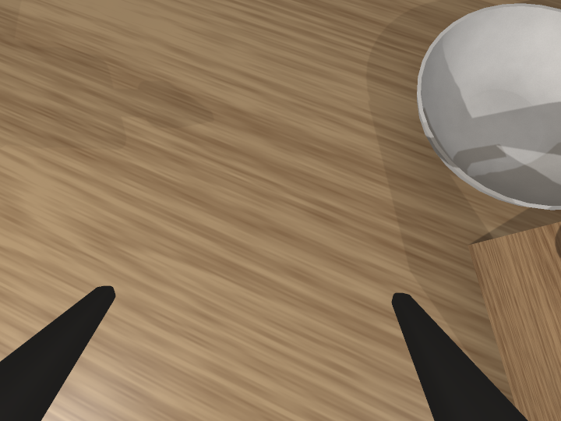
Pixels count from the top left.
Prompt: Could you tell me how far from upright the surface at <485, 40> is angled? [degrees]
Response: 43

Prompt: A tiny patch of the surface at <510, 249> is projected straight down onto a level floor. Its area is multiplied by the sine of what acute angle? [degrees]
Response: 0

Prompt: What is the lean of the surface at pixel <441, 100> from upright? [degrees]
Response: 59

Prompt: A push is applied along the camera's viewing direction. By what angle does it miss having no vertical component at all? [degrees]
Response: 76

